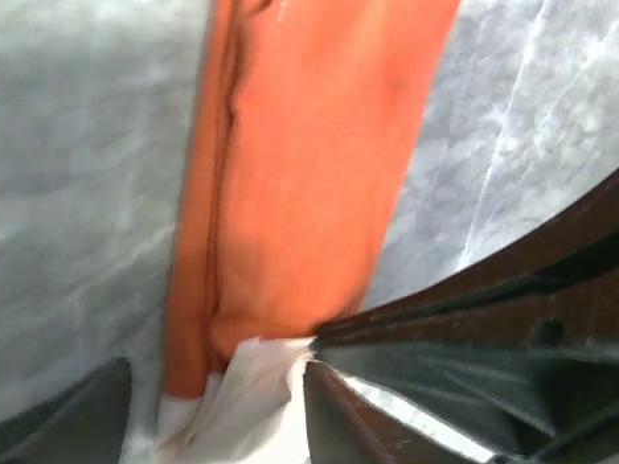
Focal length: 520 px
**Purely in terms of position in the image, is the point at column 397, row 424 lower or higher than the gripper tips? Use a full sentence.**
The point at column 397, row 424 is lower in the image.

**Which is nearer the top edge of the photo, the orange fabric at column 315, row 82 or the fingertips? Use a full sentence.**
The orange fabric at column 315, row 82 is nearer the top of the photo than the fingertips.

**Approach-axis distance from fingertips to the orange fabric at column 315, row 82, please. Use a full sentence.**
The remaining forward travel before the fingers are even with the orange fabric at column 315, row 82 is 6.8 centimetres.

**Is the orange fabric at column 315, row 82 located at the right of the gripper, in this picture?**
Yes.

